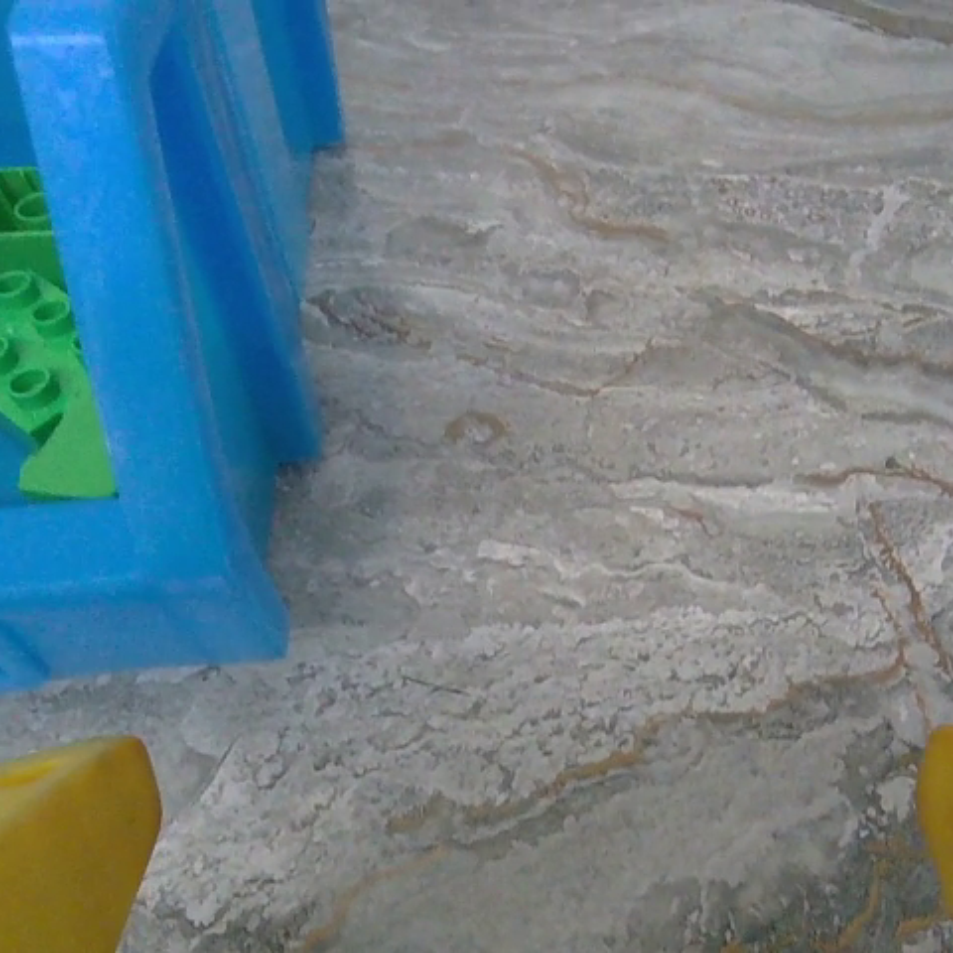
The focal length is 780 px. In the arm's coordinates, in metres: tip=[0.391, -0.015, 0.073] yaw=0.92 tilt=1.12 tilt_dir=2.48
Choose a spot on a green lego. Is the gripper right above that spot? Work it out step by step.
Green lego: pixel (4, 237)
Going straight down, the gripper lands at: (537, 872)
Error right in the image ≈ -0.133 m
Error up in the image ≈ 0.142 m
Image right, in the arm's axes = (cos(yaw), sin(yaw)) = (cos(0.92), sin(0.92)) = (0.606, 0.796)
Image up, in the arm's axes = (-sin(yaw), cos(yaw)) = (-0.796, 0.606)
Move = error right * image right + error up * image up = -0.133 * (0.606, 0.796) + 0.142 * (-0.796, 0.606) = (-0.194, -0.020) m
Goal = tip + move = (0.391, -0.015) + (-0.194, -0.020) = (0.197, -0.035) m
Length of the move = sqrt((-0.194)^2 + (-0.020)^2) = 0.195 m
Lined up (within 0.02 m)? 0.195 >= 0.02, so no
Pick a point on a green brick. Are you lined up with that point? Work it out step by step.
Green brick: pixel (4, 346)
Going straight down, the gripper lands at: (537, 872)
Error right in the image ≈ -0.118 m
Error up in the image ≈ 0.102 m
Image right, in the arm's axes = (cos(yaw), sin(yaw)) = (cos(0.92), sin(0.92)) = (0.606, 0.796)
Image up, in the arm's axes = (-sin(yaw), cos(yaw)) = (-0.796, 0.606)
Move = error right * image right + error up * image up = -0.118 * (0.606, 0.796) + 0.102 * (-0.796, 0.606) = (-0.153, -0.032) m
Goal = tip + move = (0.391, -0.015) + (-0.153, -0.032) = (0.238, -0.047) m
Length of the move = sqrt((-0.153)^2 + (-0.032)^2) = 0.156 m
Lined up (within 0.02 m)? 0.156 >= 0.02, so no
